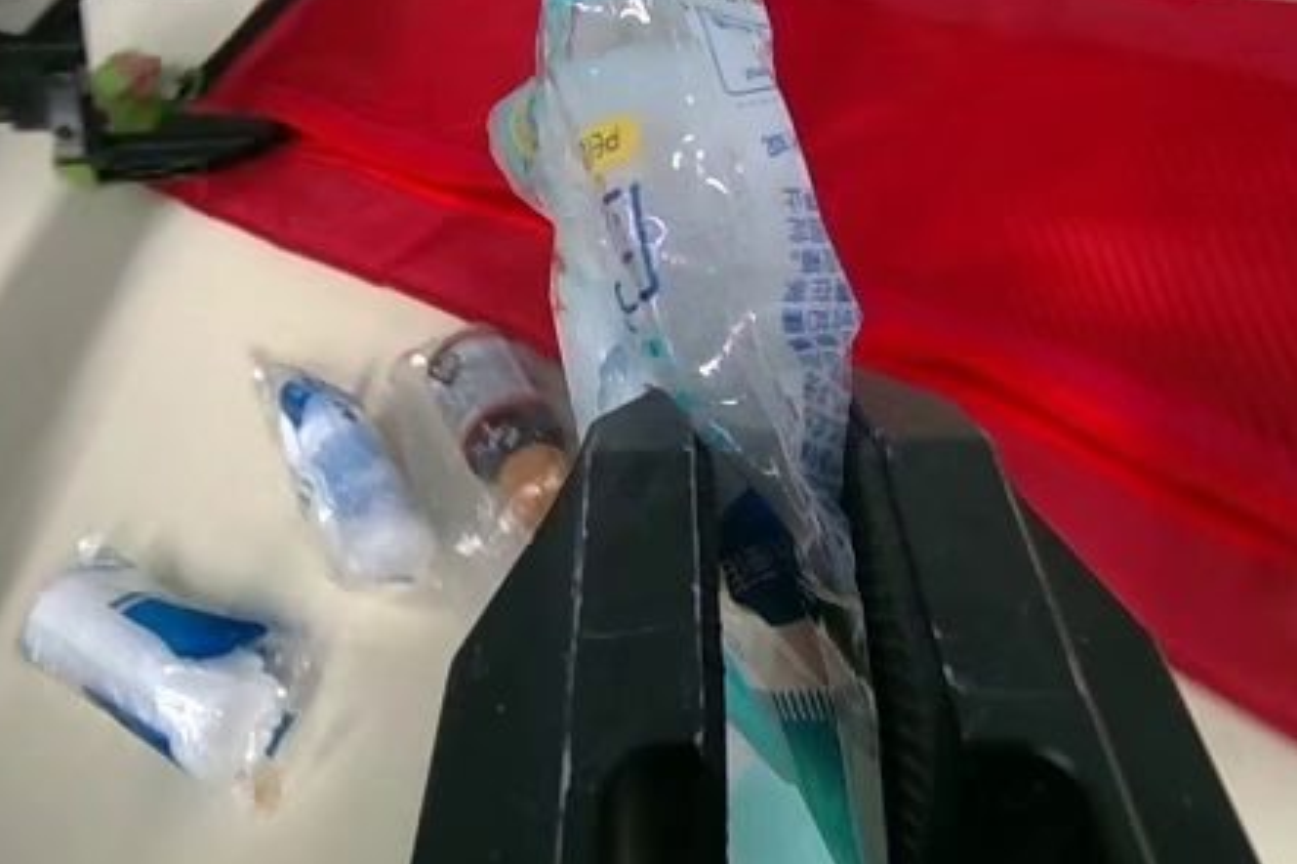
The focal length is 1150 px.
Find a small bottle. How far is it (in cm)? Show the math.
Location: (507, 432)
Edges: (463, 452), (543, 398)
Span in pixels = sqrt((543 - 463)^2 + (452 - 398)^2) = 97 px
True span ≈ 2.7 cm
Depth = focal length * true span / span in pixels = 1150 * 2.7 / 97 = 32.0 cm
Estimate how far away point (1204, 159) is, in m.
0.284
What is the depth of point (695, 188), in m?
0.087
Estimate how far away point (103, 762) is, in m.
0.331
